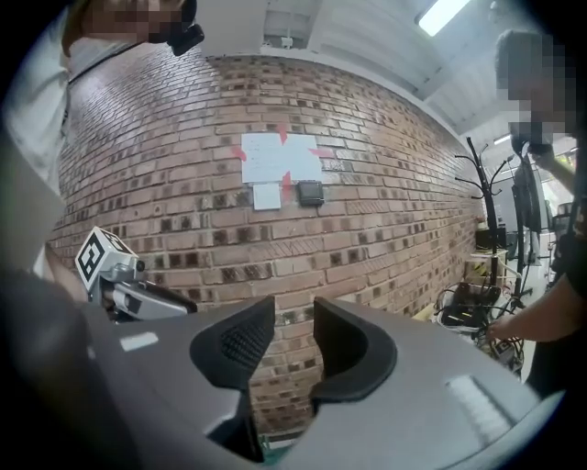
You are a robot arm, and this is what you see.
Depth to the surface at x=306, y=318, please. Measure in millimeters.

446 millimeters

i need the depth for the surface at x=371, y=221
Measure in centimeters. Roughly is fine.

54 centimeters

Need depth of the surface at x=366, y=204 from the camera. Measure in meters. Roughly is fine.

0.54 meters

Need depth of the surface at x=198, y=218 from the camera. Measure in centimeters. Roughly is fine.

40 centimeters

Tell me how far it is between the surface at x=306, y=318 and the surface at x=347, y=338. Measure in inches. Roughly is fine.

18 inches

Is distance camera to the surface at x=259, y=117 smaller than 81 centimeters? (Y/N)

Y

